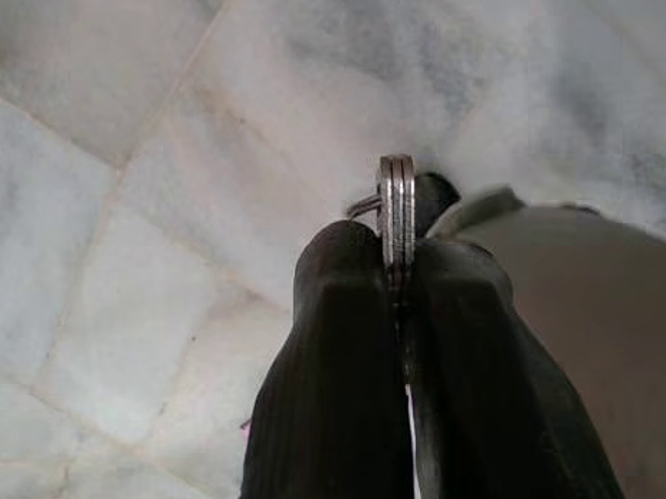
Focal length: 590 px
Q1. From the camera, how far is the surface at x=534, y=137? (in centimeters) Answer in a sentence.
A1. Relative to the camera, the surface at x=534, y=137 sits at a depth of 57.8cm.

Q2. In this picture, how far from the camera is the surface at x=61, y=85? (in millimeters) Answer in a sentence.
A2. From the viewpoint of this photo, the surface at x=61, y=85 is 623mm away.

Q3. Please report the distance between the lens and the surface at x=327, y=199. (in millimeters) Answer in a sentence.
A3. The estimated depth of the surface at x=327, y=199 from the camera is 614mm.

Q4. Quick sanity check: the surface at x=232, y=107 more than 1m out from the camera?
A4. no

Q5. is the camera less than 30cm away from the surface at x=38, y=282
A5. no

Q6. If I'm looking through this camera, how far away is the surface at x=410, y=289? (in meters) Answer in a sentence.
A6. The camera sees the surface at x=410, y=289 at a depth of 0.083m.

